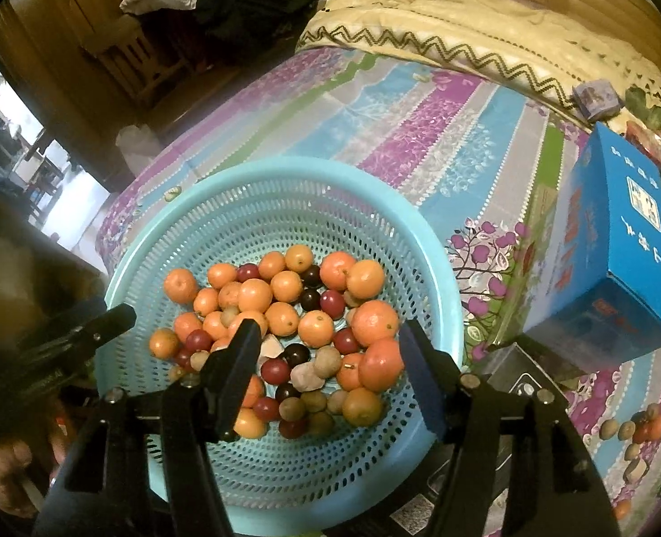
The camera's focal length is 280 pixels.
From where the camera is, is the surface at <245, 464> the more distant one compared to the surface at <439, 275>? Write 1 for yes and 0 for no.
1
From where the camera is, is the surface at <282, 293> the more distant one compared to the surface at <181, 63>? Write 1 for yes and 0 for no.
0
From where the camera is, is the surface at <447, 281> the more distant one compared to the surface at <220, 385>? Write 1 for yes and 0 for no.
1
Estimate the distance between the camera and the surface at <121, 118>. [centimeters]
88
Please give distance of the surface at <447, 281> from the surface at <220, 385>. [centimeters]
16
